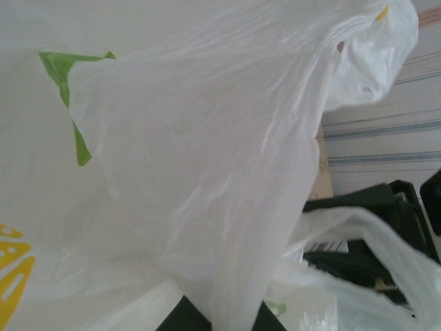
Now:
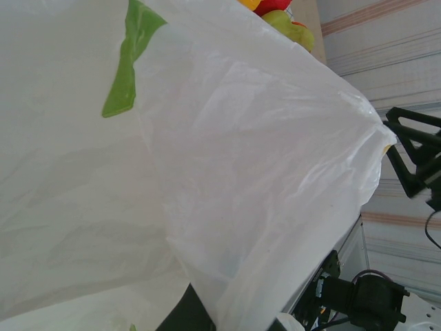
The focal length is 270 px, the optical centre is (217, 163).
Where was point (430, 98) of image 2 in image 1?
[408, 121]
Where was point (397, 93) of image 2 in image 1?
[380, 115]
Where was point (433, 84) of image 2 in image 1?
[410, 107]
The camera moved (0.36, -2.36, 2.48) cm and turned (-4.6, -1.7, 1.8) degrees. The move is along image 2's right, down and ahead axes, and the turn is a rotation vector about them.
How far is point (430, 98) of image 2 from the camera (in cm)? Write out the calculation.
Match in image 1: (408, 121)
Lens distortion: small
Without the rotation = (408, 121) rotated by (4.6, 1.7, -1.8) degrees = (422, 91)
Disparity in x = 422 - 430 = -8 px, too small to triangulate
Depth by eye ≈ 57.1 cm
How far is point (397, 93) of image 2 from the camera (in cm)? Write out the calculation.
Match in image 1: (380, 115)
Lens distortion: small
Without the rotation = (380, 115) rotated by (4.6, 1.7, -1.8) degrees = (392, 86)
Disparity in y = 86 - 93 = -7 px, too small to triangulate
Depth by eye ≈ 60.5 cm
